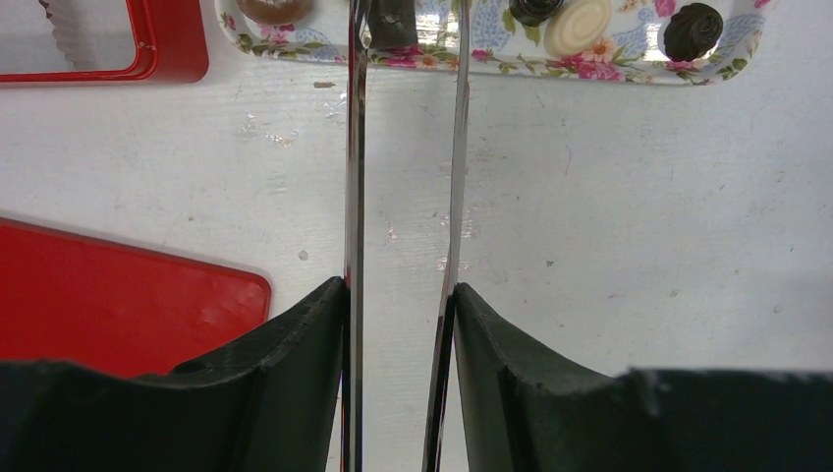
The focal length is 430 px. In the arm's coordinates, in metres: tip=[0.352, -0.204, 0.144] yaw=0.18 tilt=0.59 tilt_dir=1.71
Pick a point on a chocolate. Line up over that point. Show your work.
Chocolate: at (695, 27)
Spot straight below the gripper: (402, 208)
Gap right in the image ~ 0.160 m
Gap up in the image ~ 0.106 m
Image right, in the arm's axes = (cos(yaw), sin(yaw)) = (cos(0.18), sin(0.18)) = (0.984, 0.179)
Image up, in the arm's axes = (-sin(yaw), cos(yaw)) = (-0.179, 0.984)
Move = gap right * image right + gap up * image up = 0.160 * (0.984, 0.179) + 0.106 * (-0.179, 0.984) = (0.138, 0.133) m
Goal = tip + move = (0.352, -0.204) + (0.138, 0.133) = (0.490, -0.071) m
Distance to move = sqrt(0.138**2 + 0.133**2) = 0.192 m
Lined up to begin with (within 0.02 m)? 0.192 >= 0.02, so no
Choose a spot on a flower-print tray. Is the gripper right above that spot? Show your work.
Flower-print tray: at (626, 58)
Spot straight below the gripper: (402, 208)
Gap right in the image ~ 0.130 m
Gap up in the image ~ 0.091 m
Image right, in the arm's axes = (cos(yaw), sin(yaw)) = (cos(0.18), sin(0.18)) = (0.984, 0.179)
Image up, in the arm's axes = (-sin(yaw), cos(yaw)) = (-0.179, 0.984)
Move = gap right * image right + gap up * image up = 0.130 * (0.984, 0.179) + 0.091 * (-0.179, 0.984) = (0.112, 0.113) m
Goal = tip + move = (0.352, -0.204) + (0.112, 0.113) = (0.464, -0.091) m
Distance to move = sqrt(0.112**2 + 0.113**2) = 0.159 m
Lined up (within 0.02 m)? 0.159 >= 0.02, so no
